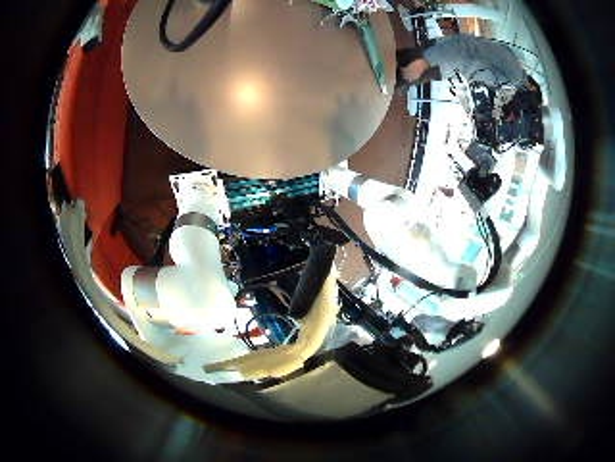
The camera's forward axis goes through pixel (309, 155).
depth of the spot at <391, 137> = 212 centimetres.
measured distance the spot at <404, 143> to the spot at <229, 102> = 294 centimetres.
the spot at <325, 31> range from camera = 32 centimetres.
closer to viewer the spot at <404, 143> vs the spot at <246, 70> = The spot at <246, 70>.
